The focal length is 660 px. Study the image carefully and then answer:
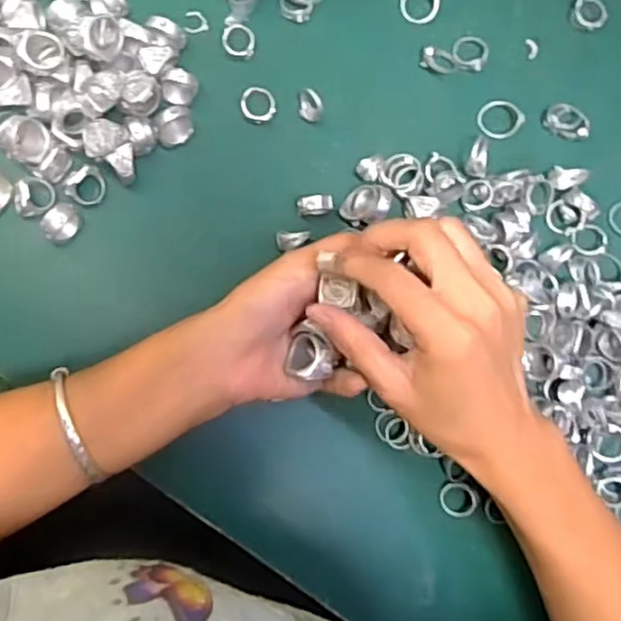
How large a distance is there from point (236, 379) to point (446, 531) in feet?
0.61

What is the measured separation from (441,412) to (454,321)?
49 millimetres

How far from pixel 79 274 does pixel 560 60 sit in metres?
0.36

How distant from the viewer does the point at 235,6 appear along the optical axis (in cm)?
43.0

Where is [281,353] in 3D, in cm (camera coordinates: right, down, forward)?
(-1.7, 2.2, 35.2)

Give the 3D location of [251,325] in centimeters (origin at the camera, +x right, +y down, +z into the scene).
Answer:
(-3.0, 0.7, 33.1)

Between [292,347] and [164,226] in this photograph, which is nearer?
[292,347]

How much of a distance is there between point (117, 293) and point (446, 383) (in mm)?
220

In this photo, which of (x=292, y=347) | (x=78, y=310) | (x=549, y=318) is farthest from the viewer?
(x=549, y=318)

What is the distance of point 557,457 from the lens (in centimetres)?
33.6

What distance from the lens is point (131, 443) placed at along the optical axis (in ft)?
1.09

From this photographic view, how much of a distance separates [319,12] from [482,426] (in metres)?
0.29

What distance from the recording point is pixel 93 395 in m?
0.33

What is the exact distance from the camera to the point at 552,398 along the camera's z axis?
45.0cm

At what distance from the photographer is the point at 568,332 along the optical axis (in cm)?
45.3

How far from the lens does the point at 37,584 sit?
30.4cm

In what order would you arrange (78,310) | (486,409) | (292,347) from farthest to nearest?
1. (78,310)
2. (292,347)
3. (486,409)

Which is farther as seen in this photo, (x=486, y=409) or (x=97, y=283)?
(x=97, y=283)

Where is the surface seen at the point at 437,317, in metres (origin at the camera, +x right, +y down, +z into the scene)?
(0.053, 0.002, 0.295)

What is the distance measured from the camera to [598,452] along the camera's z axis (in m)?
0.46

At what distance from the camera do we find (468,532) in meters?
0.44

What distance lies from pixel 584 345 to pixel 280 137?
9.41 inches
